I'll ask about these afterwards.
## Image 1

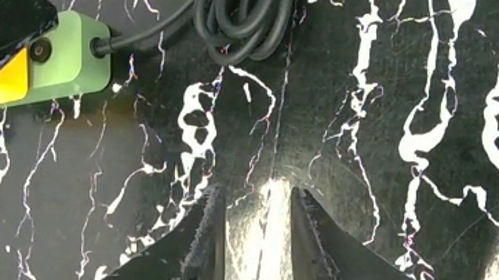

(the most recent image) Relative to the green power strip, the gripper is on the right.
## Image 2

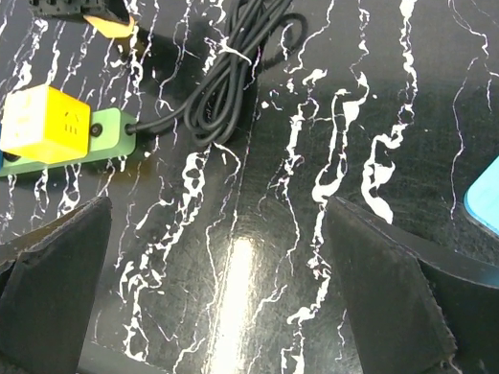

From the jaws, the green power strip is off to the left as seen in the photo.
